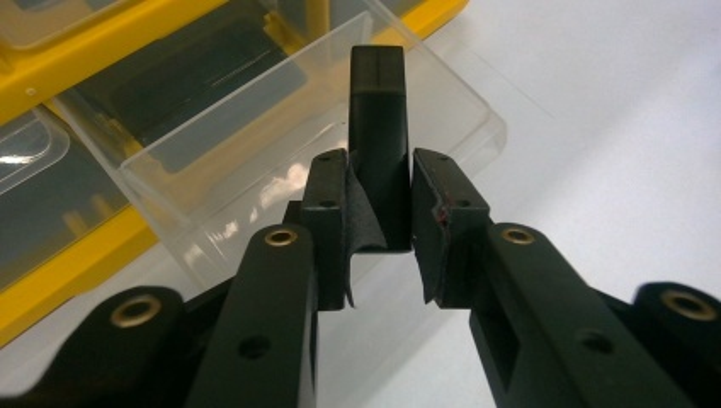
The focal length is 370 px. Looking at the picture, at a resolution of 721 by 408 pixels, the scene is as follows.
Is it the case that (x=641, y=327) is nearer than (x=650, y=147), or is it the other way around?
(x=641, y=327)

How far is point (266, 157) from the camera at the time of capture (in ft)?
0.755

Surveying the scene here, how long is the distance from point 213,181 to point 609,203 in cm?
24.8

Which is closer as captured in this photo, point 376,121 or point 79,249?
point 376,121

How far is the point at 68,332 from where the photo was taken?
0.627 feet

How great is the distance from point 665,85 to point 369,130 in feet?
0.927

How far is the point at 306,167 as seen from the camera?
23.3 centimetres

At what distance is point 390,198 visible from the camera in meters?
0.119

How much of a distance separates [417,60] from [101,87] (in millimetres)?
174

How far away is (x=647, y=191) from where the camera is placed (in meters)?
0.243

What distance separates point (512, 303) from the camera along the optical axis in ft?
0.215

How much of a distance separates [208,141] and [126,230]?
0.260ft

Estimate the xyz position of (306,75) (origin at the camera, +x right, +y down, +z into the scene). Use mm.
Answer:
(-24, -58, 167)

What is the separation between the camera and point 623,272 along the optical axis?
22.3 cm

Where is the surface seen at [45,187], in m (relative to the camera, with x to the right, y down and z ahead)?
(-0.146, -0.007, 0.170)

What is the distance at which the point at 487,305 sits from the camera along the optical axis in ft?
0.261

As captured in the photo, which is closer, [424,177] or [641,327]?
[641,327]

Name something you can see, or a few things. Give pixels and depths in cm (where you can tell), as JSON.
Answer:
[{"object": "black block", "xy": [380, 145], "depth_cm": 12.1}, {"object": "clear plastic drawer", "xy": [255, 160]}]
